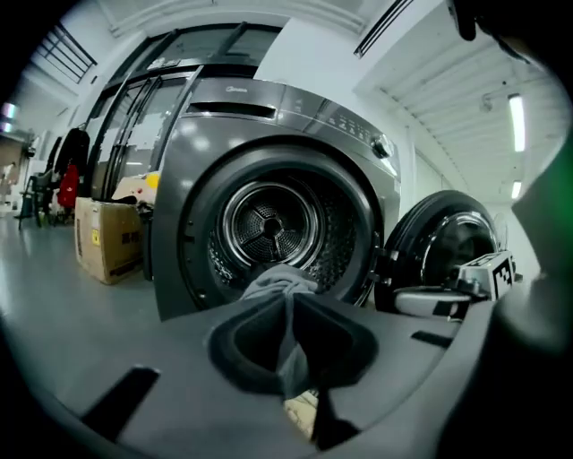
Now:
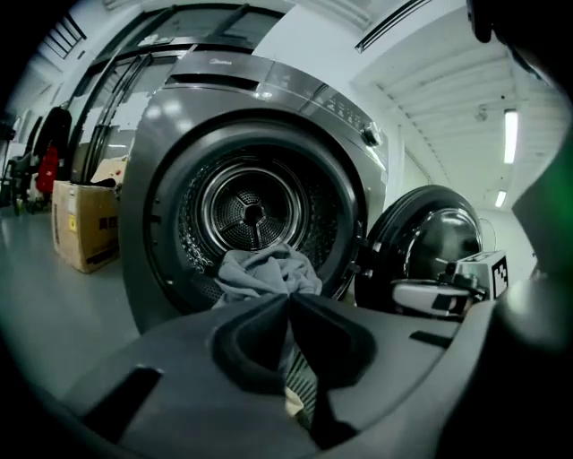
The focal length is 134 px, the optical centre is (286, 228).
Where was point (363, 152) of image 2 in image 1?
[375, 165]
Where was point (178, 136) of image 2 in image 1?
[206, 165]
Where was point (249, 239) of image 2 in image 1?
[268, 251]
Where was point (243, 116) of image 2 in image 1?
[263, 144]
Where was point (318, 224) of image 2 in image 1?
[335, 234]
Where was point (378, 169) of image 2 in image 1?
[390, 180]
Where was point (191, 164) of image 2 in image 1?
[219, 190]
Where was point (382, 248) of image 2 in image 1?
[400, 256]
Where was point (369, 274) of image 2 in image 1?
[388, 282]
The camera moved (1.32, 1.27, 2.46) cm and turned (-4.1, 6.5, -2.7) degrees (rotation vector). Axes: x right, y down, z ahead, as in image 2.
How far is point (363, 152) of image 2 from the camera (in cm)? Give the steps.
In image 1: (375, 165)
Lens distortion: too large to triangulate
Estimated depth ≈ 26.7 cm
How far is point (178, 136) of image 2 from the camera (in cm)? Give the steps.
In image 1: (206, 165)
Lens distortion: too large to triangulate
Estimated depth ≈ 15.2 cm
